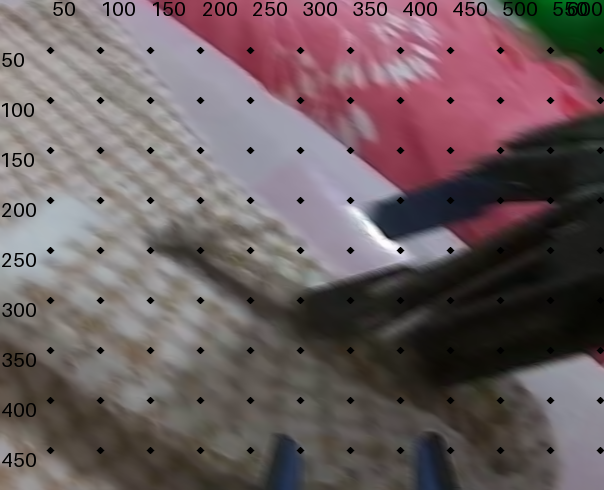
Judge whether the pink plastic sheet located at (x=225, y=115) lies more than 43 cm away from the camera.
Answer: nope
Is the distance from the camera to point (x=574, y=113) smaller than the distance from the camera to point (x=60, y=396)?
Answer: nope
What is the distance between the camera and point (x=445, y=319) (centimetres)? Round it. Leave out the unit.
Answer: 13
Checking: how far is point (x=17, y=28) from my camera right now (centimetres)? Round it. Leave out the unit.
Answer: 27
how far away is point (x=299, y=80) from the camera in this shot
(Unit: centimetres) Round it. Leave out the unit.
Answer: 37
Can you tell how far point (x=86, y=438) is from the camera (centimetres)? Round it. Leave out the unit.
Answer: 16
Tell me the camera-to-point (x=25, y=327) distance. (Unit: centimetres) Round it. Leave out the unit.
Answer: 16
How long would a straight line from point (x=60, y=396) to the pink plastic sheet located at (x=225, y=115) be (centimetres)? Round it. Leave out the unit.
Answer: 18
